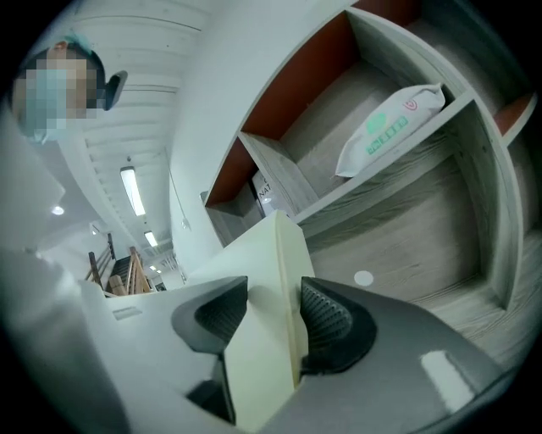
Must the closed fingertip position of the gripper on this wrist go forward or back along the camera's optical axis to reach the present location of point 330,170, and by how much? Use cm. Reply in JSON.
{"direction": "forward", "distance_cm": 16.0}

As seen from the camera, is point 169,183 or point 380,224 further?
point 169,183

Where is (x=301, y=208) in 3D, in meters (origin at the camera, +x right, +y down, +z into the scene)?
(0.052, -0.012, 0.228)

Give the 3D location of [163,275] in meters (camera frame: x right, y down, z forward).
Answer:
(-3.977, 2.190, 3.557)

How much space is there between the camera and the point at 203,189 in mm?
756

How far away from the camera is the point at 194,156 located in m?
0.76

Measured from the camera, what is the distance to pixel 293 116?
26.2cm

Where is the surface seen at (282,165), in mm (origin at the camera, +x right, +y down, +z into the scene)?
(20, -106, 264)

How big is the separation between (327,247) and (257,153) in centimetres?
28.3

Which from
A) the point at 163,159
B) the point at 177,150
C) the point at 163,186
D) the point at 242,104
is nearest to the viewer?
the point at 242,104

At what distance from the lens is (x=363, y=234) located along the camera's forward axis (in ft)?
0.82

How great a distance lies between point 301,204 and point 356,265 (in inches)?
8.63

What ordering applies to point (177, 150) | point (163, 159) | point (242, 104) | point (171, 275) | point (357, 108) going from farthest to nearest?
point (171, 275)
point (163, 159)
point (177, 150)
point (242, 104)
point (357, 108)

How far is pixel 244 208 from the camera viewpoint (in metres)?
0.50

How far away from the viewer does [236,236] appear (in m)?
0.46

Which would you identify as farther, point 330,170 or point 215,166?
point 215,166

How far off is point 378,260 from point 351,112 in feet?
1.09

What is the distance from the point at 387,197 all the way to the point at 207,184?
2.658ft

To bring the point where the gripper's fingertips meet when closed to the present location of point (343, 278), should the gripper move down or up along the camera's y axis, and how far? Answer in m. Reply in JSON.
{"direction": "down", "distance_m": 0.123}

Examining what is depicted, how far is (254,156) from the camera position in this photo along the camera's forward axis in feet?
0.74

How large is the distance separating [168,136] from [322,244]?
210.4 cm

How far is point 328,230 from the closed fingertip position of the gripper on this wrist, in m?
0.24

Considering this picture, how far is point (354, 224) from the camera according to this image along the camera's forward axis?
25.9 centimetres

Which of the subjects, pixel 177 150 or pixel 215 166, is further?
pixel 177 150

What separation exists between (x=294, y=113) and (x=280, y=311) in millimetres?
360

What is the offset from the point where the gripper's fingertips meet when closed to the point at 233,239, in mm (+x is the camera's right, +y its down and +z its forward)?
(-139, 37, 345)

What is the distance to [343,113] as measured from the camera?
209 millimetres
